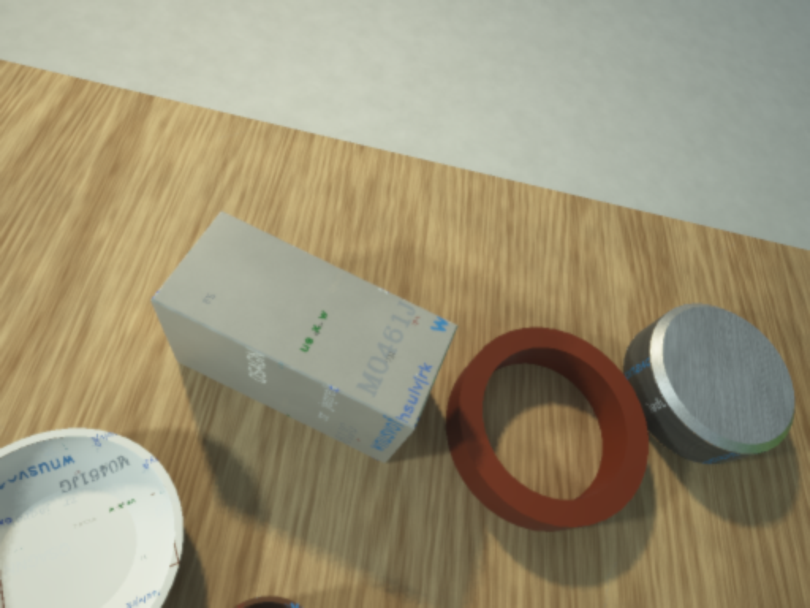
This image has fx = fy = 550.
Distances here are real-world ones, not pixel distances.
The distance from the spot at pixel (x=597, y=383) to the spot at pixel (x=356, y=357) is 14.5 cm.
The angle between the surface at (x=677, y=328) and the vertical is 89°.
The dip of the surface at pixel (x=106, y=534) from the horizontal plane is 0°.
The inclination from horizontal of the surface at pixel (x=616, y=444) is 90°.
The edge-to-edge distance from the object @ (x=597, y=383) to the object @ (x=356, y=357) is 1.7 cm.
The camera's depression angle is 60°.
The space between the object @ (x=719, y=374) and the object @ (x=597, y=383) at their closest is 0.9 cm.
